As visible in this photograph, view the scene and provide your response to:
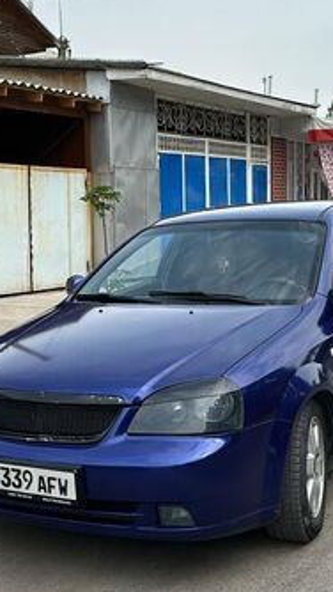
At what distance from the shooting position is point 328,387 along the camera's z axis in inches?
157

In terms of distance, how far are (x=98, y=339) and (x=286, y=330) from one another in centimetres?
81

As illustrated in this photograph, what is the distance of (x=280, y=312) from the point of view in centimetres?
408

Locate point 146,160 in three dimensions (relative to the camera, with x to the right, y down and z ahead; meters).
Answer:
(-0.36, -2.43, 16.10)

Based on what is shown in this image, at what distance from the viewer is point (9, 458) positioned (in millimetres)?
3513

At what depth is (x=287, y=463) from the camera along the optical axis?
3648 mm

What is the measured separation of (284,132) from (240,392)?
19.0 meters

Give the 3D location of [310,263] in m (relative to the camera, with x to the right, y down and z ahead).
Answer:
(0.73, -0.17, 4.55)

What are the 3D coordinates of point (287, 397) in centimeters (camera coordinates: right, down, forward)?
(49, 41, 364)

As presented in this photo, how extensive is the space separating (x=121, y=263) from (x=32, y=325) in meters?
0.85

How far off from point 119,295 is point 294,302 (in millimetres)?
980

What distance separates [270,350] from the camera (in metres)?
3.70

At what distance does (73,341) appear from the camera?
156 inches

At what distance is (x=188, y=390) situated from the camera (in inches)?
135

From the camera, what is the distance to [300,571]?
12.0 ft

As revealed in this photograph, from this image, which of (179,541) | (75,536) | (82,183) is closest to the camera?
(179,541)

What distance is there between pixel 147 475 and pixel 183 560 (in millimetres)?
667

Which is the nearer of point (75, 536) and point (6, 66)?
point (75, 536)

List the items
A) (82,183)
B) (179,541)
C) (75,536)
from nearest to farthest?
(179,541)
(75,536)
(82,183)

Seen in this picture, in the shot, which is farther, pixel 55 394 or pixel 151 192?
pixel 151 192

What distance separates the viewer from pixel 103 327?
162 inches

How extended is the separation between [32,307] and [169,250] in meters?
7.50

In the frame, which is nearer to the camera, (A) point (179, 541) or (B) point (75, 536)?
(A) point (179, 541)
